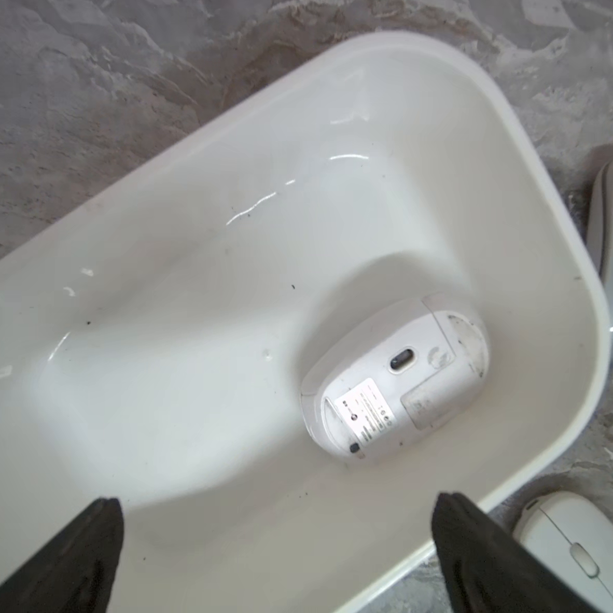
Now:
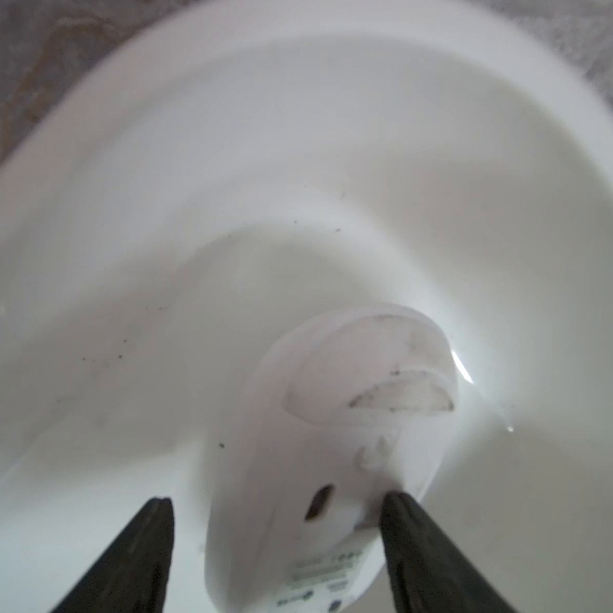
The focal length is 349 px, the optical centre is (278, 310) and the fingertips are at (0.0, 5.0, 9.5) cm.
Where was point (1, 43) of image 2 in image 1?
[243, 42]
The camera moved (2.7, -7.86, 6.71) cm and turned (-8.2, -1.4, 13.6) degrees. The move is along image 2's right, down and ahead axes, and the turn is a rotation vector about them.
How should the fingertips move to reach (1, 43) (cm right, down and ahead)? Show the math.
Match in image 1: (243, 42)
Lens distortion: small
Corrected for the turn = (243, 42) rotated by (8.2, 1.4, -13.6) degrees = (171, -28)
Disparity in x = 171 − 1 = 170 px
Pixels from centre = 171 − 278 = -107 px
Depth = (focal length × move right − pixels from centre × move ahead) ÷ disparity = (349 × 2.7 − (-107) × 6.71) ÷ 170 = (942.3 − (-717.97)) ÷ 170 = 1660.27 ÷ 170 = 9.8 cm
Right of the camera ≈ -7.7 cm
Down from the camera ≈ -7.0 cm
Offset = (right, down, depth) − fingertips = (-7.7, -7.0, 9.8) − (0.0, 5.0, 9.5) = (-7.7, -12.0, 0.3) cm
Between the fingers? no
